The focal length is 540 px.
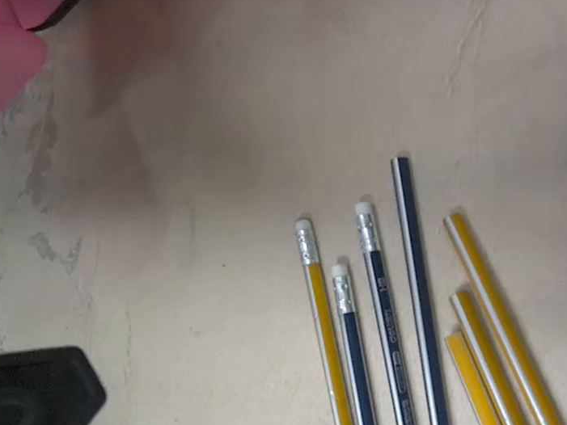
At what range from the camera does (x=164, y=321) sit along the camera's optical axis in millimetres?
313

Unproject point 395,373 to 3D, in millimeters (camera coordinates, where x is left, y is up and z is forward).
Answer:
(-44, -58, 202)

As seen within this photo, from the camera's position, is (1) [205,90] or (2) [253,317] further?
(1) [205,90]

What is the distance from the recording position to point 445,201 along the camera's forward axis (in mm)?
199

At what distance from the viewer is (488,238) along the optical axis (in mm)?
184

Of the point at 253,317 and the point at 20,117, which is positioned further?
the point at 20,117

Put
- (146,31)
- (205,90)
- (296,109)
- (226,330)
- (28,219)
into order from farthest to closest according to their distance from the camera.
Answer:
(28,219), (146,31), (205,90), (226,330), (296,109)

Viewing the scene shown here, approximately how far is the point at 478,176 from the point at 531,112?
0.03 meters

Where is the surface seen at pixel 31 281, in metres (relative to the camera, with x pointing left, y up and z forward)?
(0.171, -0.048, 0.425)

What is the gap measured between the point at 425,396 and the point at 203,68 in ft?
0.64

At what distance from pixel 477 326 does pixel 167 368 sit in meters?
0.19

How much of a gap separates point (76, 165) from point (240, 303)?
0.17m

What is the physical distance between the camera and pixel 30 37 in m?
0.22

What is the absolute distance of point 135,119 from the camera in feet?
1.14

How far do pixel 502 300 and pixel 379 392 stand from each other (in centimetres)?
6.4

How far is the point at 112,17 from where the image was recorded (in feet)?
1.22

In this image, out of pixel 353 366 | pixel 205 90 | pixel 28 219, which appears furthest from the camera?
pixel 28 219

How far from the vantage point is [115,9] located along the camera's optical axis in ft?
1.21

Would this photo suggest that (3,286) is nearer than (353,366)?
No

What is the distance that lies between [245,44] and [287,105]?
0.141 feet

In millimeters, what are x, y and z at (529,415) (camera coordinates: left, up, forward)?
(-84, -65, 168)

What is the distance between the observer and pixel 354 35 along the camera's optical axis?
23.6cm

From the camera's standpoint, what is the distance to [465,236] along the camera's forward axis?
0.616 feet
